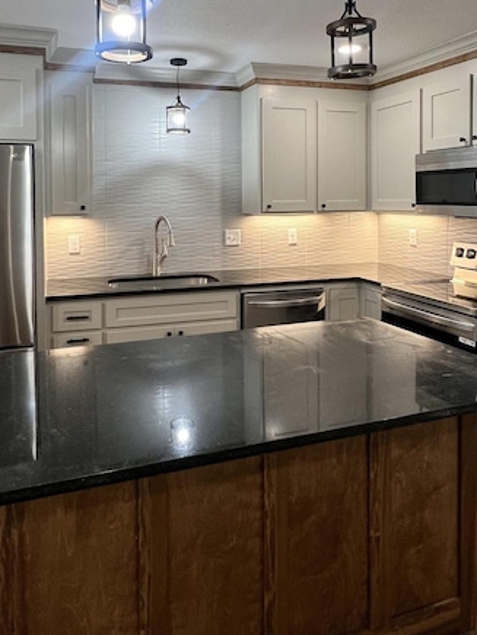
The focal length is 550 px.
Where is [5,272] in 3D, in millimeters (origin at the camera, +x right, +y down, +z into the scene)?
(-1282, -265, 2928)

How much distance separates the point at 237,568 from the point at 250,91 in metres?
3.17

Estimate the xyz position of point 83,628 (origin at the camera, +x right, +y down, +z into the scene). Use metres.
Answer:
(-0.39, 0.75, 1.53)

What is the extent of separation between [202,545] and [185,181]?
9.50 ft

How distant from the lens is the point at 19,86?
9.21 feet

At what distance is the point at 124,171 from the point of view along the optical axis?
381cm

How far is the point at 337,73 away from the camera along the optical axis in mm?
1710

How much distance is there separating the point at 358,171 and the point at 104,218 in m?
1.95

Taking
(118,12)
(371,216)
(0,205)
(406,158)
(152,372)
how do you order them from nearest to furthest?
(118,12)
(152,372)
(0,205)
(406,158)
(371,216)

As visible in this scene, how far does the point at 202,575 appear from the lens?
64.8 inches

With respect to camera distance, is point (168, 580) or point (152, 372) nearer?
point (168, 580)

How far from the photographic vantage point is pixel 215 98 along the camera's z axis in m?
3.95

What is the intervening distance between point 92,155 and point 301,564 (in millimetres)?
2862

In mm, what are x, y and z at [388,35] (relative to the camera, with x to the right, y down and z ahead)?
(872, -1637, 2957)

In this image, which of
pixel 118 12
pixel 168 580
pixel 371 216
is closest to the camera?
pixel 118 12

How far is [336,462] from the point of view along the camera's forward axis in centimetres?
176

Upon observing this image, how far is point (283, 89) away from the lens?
12.2ft

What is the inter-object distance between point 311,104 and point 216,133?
0.74 m

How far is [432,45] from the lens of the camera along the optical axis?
320 cm

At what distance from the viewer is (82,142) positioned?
3.44m

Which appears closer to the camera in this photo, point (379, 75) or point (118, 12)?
point (118, 12)

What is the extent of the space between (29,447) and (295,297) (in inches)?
103

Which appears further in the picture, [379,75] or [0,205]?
[379,75]
